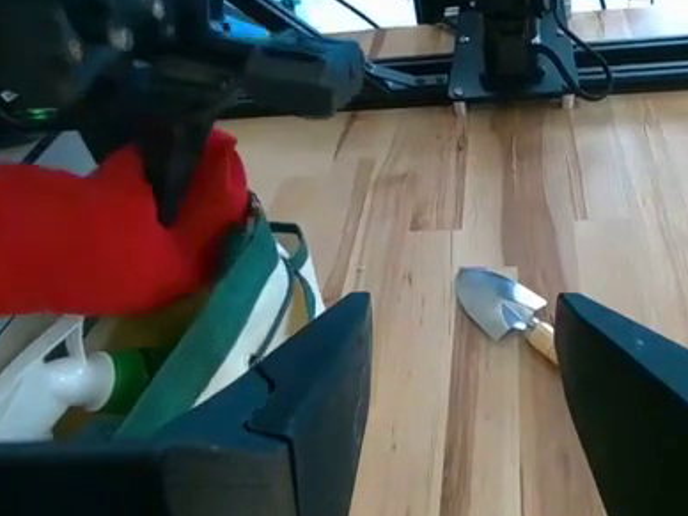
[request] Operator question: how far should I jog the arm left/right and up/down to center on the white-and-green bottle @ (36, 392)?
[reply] Left: 171 mm, then down: 98 mm
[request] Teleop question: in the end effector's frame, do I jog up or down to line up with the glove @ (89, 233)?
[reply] Down
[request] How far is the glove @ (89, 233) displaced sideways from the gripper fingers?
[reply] Left: 142 mm
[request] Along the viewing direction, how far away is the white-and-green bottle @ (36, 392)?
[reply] 238 mm
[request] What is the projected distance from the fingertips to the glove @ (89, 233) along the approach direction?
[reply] 115 mm
